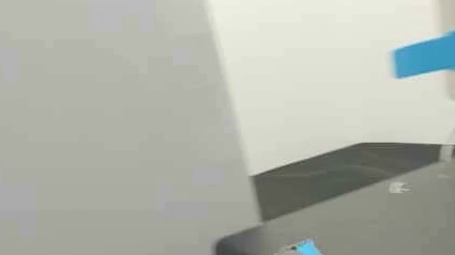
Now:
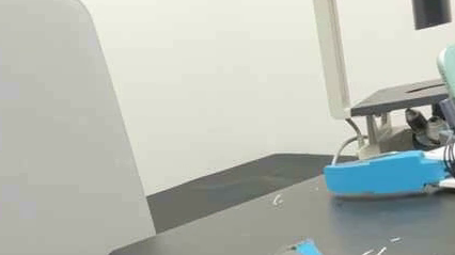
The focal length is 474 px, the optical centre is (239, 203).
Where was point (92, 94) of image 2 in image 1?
[200, 69]
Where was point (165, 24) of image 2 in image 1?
[252, 5]
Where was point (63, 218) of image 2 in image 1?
[167, 201]
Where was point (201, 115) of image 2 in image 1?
[285, 101]
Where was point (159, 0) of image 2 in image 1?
out of view
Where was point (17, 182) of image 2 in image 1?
[124, 162]
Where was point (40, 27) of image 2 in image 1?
out of view
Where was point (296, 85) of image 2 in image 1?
[390, 68]
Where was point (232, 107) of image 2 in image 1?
[318, 92]
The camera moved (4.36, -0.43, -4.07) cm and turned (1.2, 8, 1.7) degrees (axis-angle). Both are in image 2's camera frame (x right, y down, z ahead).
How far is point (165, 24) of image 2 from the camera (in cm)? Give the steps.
Same point in image 1: (252, 5)
Lens distortion: small
Corrected for the turn = (252, 5) rotated by (-1.2, -8, -1.7) degrees = (180, 16)
Disparity in x = 180 - 165 = 15 px
Pixels from centre = 180 - 239 = -59 px
Depth = (focal length * move right - pixels from centre * move ahead) / disparity = (474 * 4.36 - (-59) * (-4.07)) / 15 = (2066.64 - 240.13) / 15 = 1826.51 / 15 = 121.8 cm
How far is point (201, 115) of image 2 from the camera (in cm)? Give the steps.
Same point in image 1: (285, 101)
Lens distortion: small
Corrected for the turn = (285, 101) rotated by (-1.2, -8, -1.7) degrees = (216, 111)
Disparity in x = 216 - 201 = 15 px
Pixels from centre = 216 - 239 = -23 px
Depth = (focal length * move right - pixels from centre * move ahead) / disparity = (474 * 4.36 - (-23) * (-4.07)) / 15 = (2066.64 - 93.61) / 15 = 1973.03 / 15 = 131.5 cm
